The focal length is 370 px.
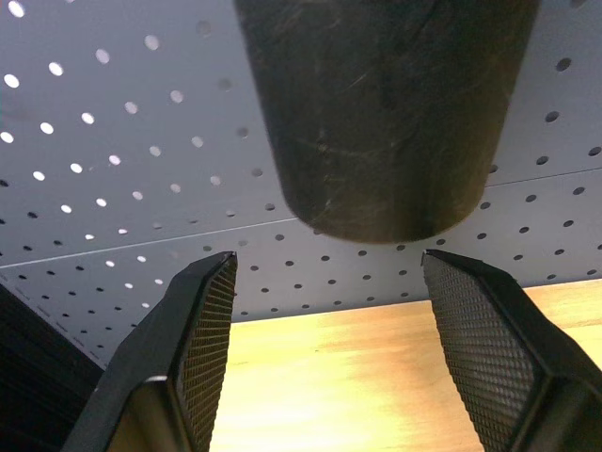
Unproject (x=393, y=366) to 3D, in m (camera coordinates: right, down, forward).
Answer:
(0.061, 0.092, 0.245)

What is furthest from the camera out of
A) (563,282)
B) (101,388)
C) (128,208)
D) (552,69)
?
(563,282)

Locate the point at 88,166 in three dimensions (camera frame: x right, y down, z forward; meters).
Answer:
(-0.114, -0.033, 0.198)

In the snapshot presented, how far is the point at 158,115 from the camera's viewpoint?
0.176 metres

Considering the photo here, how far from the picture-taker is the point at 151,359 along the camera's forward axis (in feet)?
0.199

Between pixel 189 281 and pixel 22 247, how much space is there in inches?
9.11

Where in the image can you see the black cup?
[387, 114]

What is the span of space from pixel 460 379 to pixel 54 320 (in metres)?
0.334

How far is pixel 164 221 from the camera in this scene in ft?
0.735

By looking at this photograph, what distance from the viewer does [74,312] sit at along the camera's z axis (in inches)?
11.67

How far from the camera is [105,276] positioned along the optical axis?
0.857 ft

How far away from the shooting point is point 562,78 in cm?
16.4

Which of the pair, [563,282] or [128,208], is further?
[563,282]

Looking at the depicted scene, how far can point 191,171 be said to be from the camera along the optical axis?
0.651 ft

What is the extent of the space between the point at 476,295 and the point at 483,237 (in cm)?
17.8

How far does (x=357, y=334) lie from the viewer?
0.267 metres

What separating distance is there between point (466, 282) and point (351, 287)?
19.8 cm

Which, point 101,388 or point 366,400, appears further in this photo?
point 366,400
